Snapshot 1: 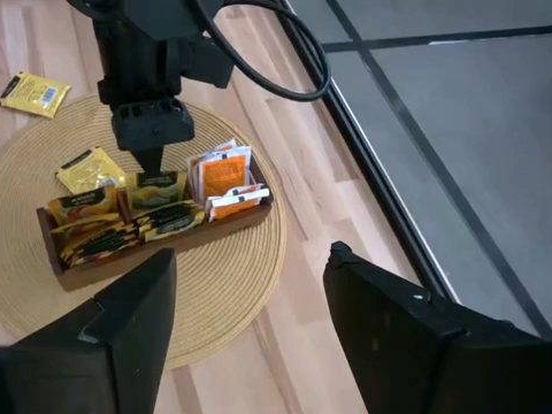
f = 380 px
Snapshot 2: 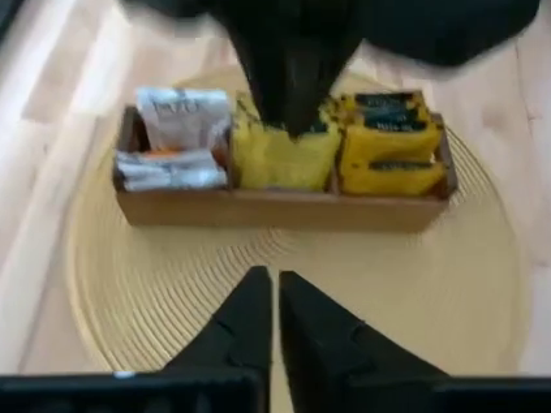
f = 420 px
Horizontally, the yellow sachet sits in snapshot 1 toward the left.
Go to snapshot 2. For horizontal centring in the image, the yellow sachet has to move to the left.
